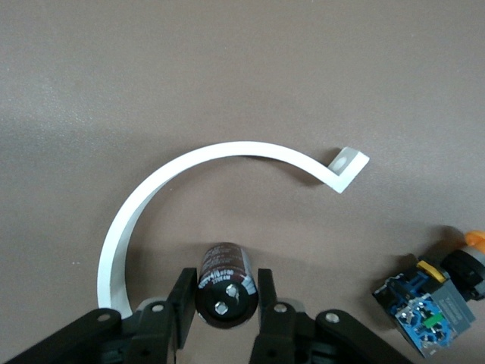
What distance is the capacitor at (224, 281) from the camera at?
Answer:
13.7 cm.
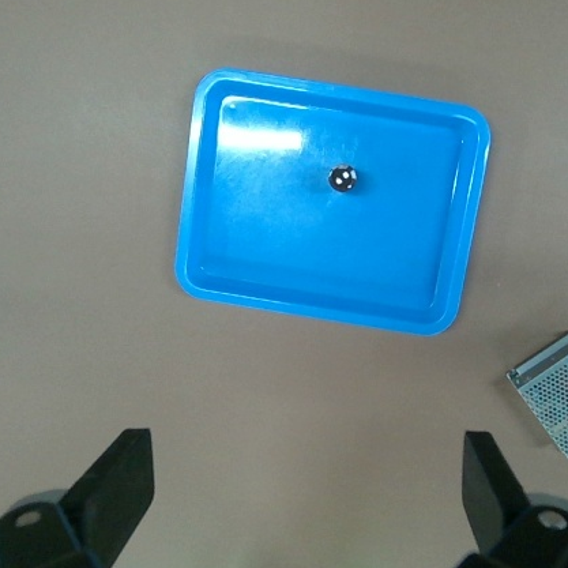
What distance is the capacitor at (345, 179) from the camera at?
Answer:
57.6 cm.
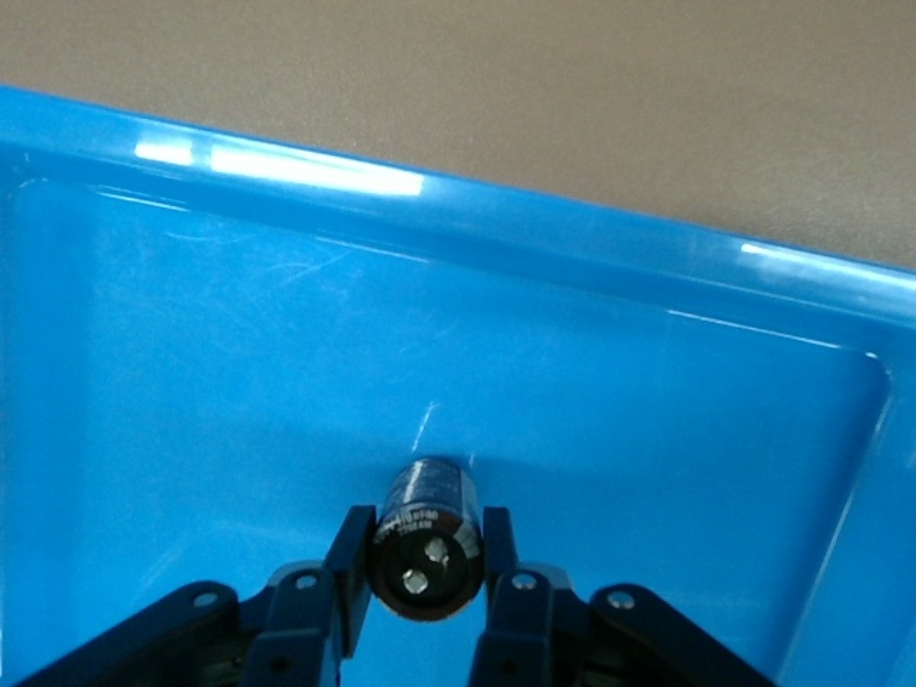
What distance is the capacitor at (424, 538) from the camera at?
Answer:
14.1 cm.
